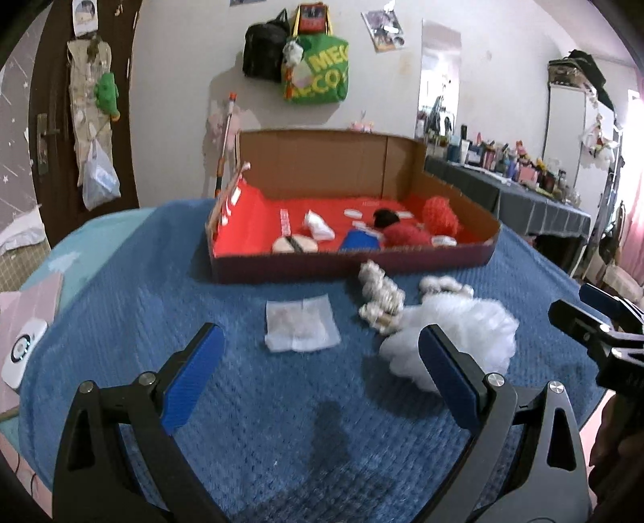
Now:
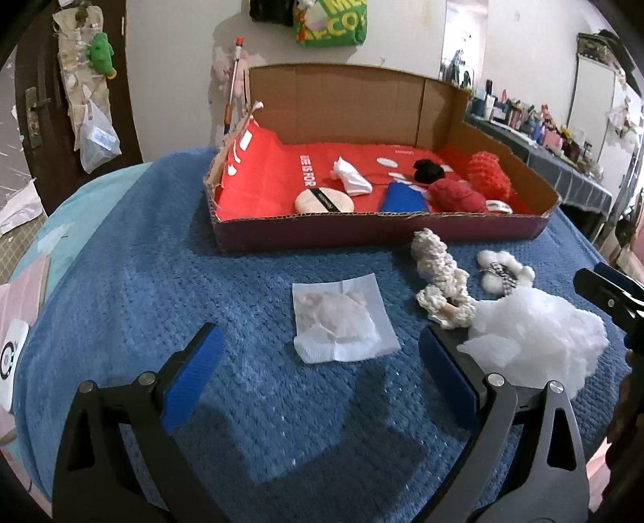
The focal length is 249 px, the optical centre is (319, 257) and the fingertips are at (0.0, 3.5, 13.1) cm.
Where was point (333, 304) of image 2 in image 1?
[295, 315]
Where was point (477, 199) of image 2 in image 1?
[422, 237]
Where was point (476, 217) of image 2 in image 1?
[413, 249]
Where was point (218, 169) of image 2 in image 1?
[215, 218]
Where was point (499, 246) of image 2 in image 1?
[444, 273]
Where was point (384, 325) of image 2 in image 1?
[331, 329]
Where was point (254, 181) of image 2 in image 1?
[242, 229]
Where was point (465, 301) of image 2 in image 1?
[399, 312]
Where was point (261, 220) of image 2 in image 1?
[246, 257]
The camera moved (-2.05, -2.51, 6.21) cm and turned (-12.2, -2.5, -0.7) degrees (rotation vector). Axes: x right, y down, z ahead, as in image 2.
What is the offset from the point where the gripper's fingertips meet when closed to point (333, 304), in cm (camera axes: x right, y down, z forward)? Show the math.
In image 1: (295, 315)
Lens distortion: small
Corrected for the turn = (295, 315) rotated by (12.2, 2.5, 0.7) degrees = (306, 261)
Parallax in y = 261 - 304 = -43 px
Pixels from centre = 261 - 257 = 4 px
Depth = (focal length * move down - pixels from centre * move ahead) / parallax = (249 * (-2.51) - 4 * 6.21) / (-43) = (-624.99 - 24.84) / (-43) = -649.83 / (-43) = 15.1 cm
Right of the camera = (x - centre x) * depth / focal length = (333 - 319) * 15.1 / 249 = 0.8 cm
Down from the camera = (y - centre y) * depth / focal length = (304 - 257) * 15.1 / 249 = 2.9 cm
From the fingertips = (right, down, depth) - fingertips = (0.8, 2.9, 15.1) - (0.0, 3.5, 13.1) = (0.8, -0.6, 2.0) cm
Between the fingers? no
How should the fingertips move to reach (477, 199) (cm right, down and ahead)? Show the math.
In image 1: (422, 237)
Lens distortion: too large to triangulate
Estimated depth ~ 21.5 cm
Right of the camera ~ 16.3 cm
Down from the camera ~ -6.0 cm
From the fingertips = (right, down, depth) - fingertips = (16.3, -6.0, 21.5) - (0.0, 3.5, 13.1) = (16.3, -9.5, 8.4) cm
Between the fingers? no
